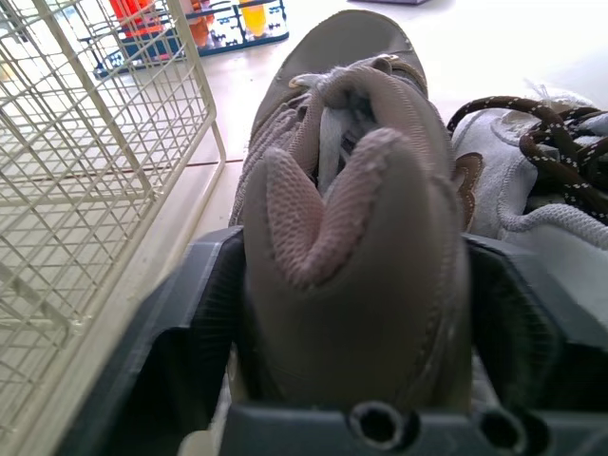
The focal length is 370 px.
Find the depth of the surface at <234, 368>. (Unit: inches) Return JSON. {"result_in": 3}
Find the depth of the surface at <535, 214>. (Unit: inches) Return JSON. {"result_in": 4}
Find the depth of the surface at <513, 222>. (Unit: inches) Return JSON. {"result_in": 4}
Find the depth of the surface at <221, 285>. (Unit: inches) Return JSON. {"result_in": 3}
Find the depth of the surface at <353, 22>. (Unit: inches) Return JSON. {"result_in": 5}
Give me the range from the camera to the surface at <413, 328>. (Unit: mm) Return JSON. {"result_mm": 64}
